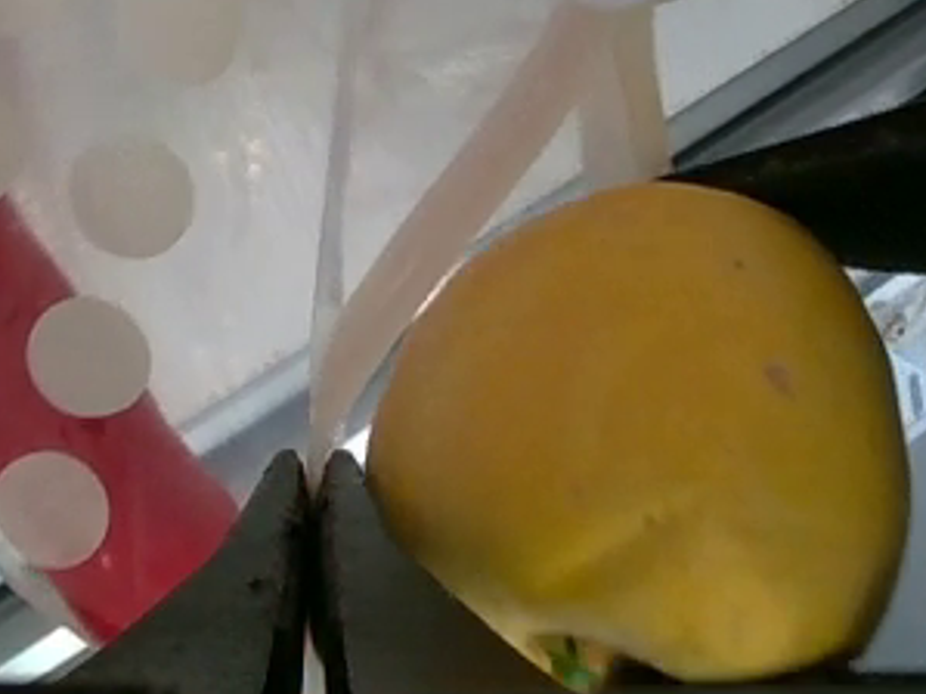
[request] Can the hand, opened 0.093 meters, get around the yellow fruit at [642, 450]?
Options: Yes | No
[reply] Yes
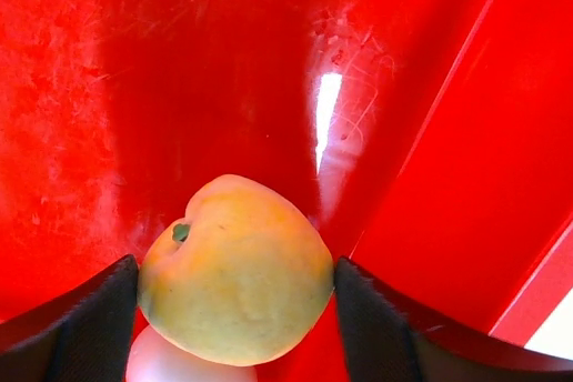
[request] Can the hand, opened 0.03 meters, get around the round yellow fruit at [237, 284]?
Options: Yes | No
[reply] No
